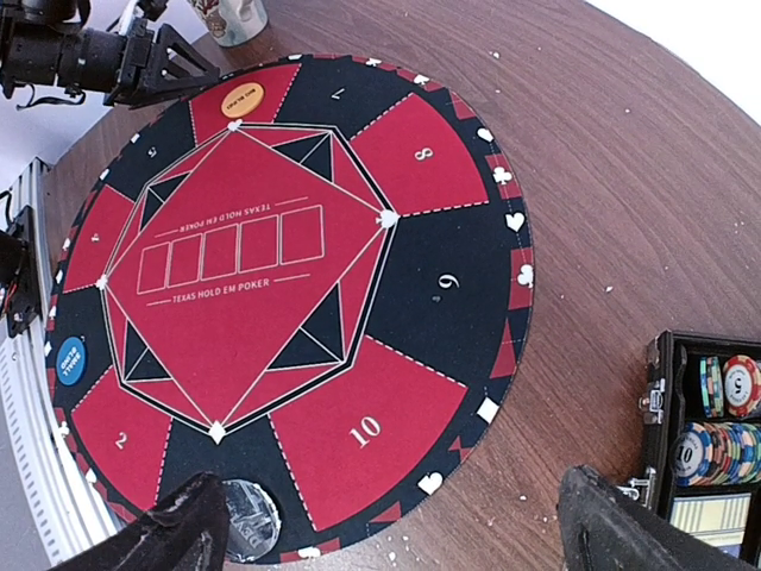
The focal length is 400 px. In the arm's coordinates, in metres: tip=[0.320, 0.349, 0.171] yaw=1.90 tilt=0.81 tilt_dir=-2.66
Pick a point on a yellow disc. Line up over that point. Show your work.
Yellow disc: at (246, 95)
Spot straight below the gripper: (433, 461)
Offset right in the picture ≈ -0.171 m
Offset up in the picture ≈ 0.343 m
Picture right, in the arm's axes = (cos(yaw), sin(yaw)) = (cos(1.90), sin(1.90)) = (-0.323, 0.946)
Picture up, in the arm's axes = (-sin(yaw), cos(yaw)) = (-0.946, -0.323)
Move = offset right × picture right + offset up × picture up = -0.171 × (-0.323, 0.946) + 0.343 × (-0.946, -0.323) = (-0.269, -0.273) m
Goal = tip + move = (0.320, 0.349) + (-0.269, -0.273) = (0.051, 0.076) m
Distance to move = √((-0.269)² + (-0.273)²) = 0.383 m
Lined up before the move (within 0.02 m)? 0.383 ≥ 0.02, so no
